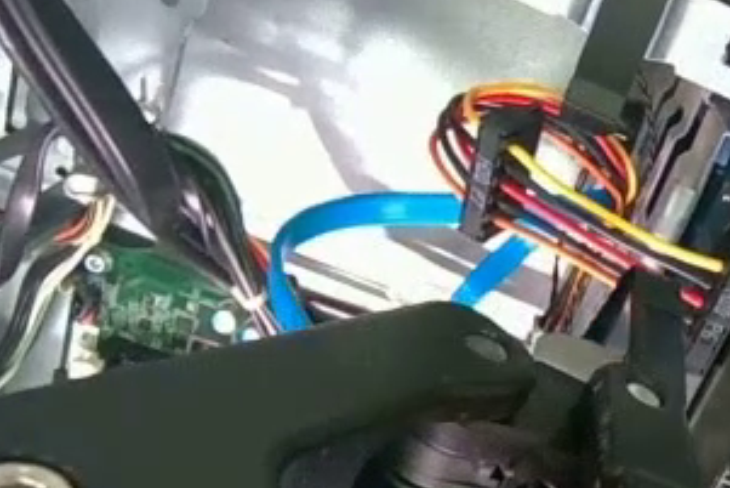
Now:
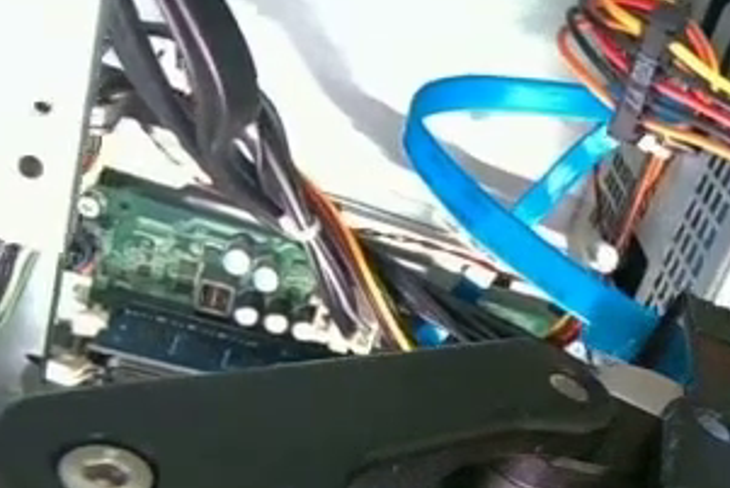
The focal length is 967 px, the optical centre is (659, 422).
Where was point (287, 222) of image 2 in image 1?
[235, 290]
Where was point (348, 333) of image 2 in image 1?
hidden
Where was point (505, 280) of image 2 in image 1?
hidden
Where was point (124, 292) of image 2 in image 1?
[125, 343]
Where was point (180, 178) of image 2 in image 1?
hidden
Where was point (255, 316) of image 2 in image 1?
hidden
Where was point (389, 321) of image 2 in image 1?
hidden
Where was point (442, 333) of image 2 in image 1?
hidden
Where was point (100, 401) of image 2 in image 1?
on the gripper
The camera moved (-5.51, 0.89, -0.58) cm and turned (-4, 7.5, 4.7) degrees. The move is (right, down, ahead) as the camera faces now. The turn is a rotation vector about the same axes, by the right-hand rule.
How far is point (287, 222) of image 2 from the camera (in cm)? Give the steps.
Match in image 1: (235, 290)
Lens distortion: small
Without the rotation = (235, 290) rotated by (4, -7.5, -4.7) degrees = (55, 252)
Disparity in x = 55 - 287 = -232 px
Pixels from centre = 55 - 659 = -604 px
Depth = (focal length × move right - pixels from centre × move ahead) / disparity = (967 × (-5.51) - (-604) × (-0.58)) / (-232) = (-5328.17 - 350.32) / (-232) = -5678.49 / (-232) = 24.5 cm
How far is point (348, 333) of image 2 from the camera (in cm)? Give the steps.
Match in image 1: hidden, so can't triangulate
Depth by eye ≈ 28.7 cm
